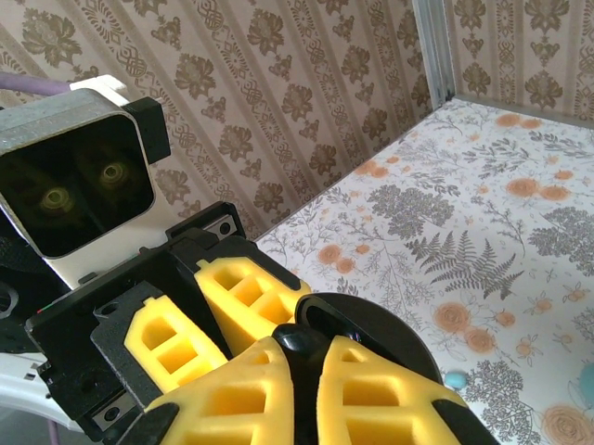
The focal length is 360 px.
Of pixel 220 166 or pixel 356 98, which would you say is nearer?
pixel 220 166

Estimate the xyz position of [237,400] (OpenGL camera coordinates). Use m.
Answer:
(-0.013, -0.036, -0.072)

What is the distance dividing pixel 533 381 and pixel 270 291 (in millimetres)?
363

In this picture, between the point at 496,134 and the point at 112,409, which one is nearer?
the point at 112,409

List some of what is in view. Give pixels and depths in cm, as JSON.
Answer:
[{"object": "round black charging case", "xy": [380, 324], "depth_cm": 9.2}]

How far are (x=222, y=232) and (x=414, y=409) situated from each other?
13.0 centimetres

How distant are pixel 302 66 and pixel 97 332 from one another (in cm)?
64.0

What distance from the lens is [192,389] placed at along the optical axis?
67 millimetres

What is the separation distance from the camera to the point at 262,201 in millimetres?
754

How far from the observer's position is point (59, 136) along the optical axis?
99 millimetres

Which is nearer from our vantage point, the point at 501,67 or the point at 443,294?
the point at 443,294

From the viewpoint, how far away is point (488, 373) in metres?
0.380

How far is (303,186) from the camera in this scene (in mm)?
784

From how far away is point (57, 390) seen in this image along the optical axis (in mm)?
131

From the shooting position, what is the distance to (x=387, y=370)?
74 millimetres

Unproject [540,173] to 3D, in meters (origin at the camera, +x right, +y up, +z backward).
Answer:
(0.360, 0.072, -0.536)

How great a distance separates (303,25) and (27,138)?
24.84 inches

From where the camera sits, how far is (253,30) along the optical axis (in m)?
0.599
